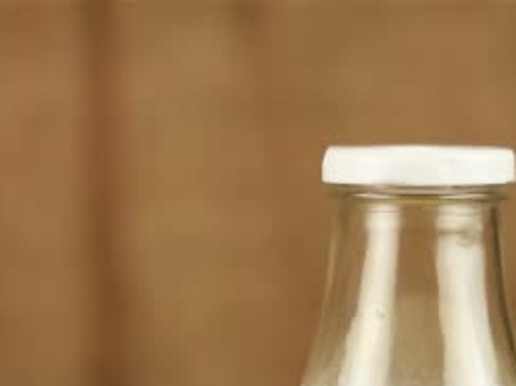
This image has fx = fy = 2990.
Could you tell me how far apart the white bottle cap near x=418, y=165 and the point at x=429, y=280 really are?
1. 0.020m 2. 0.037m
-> 2. 0.037m
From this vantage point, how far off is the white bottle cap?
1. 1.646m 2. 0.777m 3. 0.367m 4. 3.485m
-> 2. 0.777m
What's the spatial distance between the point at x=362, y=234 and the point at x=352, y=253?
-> 0.007m.
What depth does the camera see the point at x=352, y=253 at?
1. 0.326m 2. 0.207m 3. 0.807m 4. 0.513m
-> 3. 0.807m
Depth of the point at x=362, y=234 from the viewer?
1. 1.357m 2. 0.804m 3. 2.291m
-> 2. 0.804m
